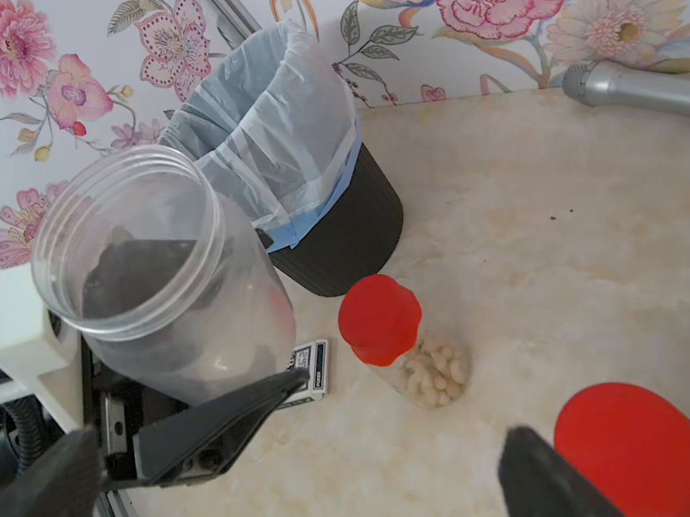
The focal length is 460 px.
Which direction and how far sideways to align the fingertips with the jar seen at 411,356? No need to be exact. Answer: 0.09 m right
Compute the depth of the red lid seen at 624,435 in camera coordinates. No need to be exact. Answer: 0.23 m
Is the red lid seen at 624,435 to your left, gripper-wise? Answer yes or no. Answer: no
Measured only along the gripper's pointing direction, how far away from the fingertips is the jar seen at 411,356? No need to be exact. Answer: 0.23 m
